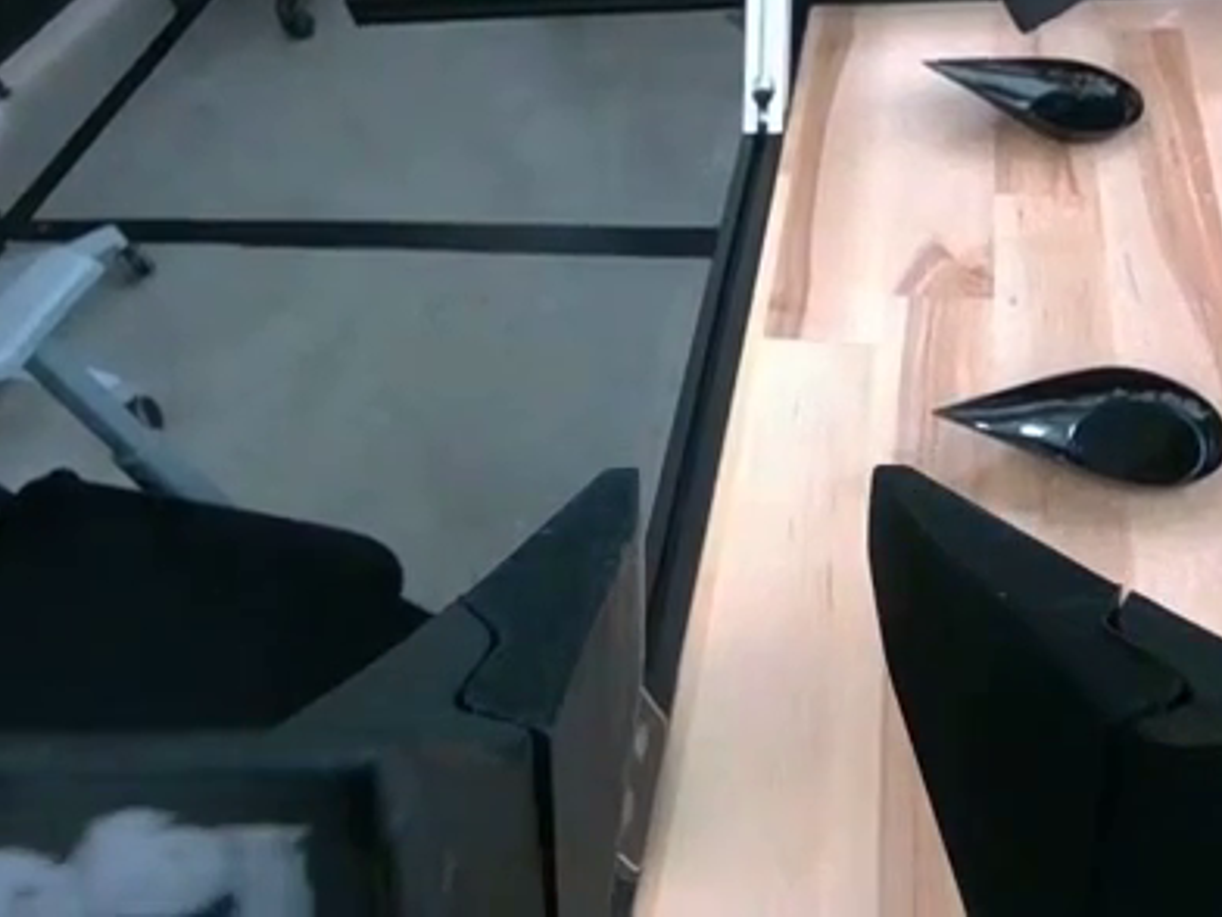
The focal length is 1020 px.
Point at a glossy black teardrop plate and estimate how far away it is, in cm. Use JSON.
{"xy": [1058, 95], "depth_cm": 45.3}
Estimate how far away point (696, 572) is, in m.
0.344
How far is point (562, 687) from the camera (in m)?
0.063
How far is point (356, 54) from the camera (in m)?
2.129
